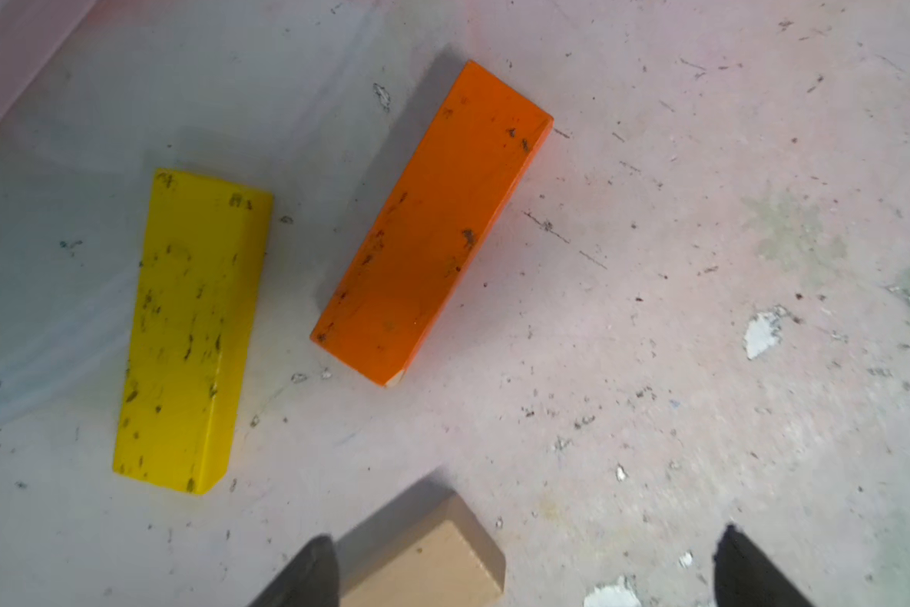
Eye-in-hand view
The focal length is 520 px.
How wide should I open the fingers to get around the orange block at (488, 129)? 28 mm.
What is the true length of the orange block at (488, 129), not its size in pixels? 87 mm.
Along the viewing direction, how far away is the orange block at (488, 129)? 142 mm.
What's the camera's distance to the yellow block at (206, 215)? 148 mm.
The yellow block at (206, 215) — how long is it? 89 mm.
